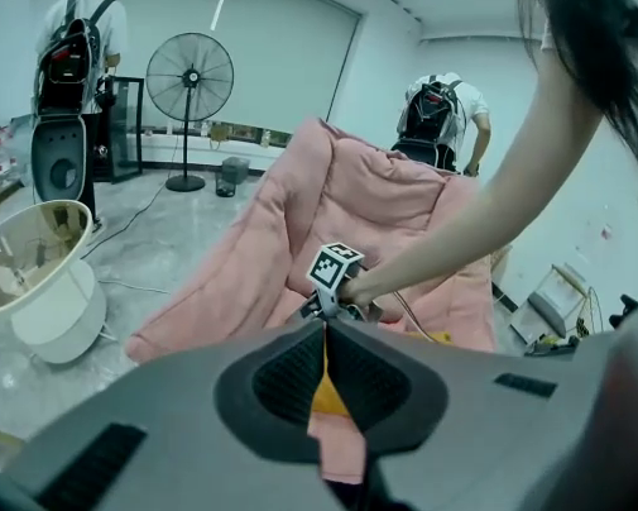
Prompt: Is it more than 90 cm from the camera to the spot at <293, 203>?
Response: No

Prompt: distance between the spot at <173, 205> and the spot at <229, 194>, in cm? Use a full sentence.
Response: Between the spot at <173, 205> and the spot at <229, 194>, the distance is 55 cm.

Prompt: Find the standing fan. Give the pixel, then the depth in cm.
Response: <191, 77>, 99 cm

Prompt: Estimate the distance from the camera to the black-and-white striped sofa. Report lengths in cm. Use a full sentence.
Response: I don't see the black-and-white striped sofa anywhere in the frame.

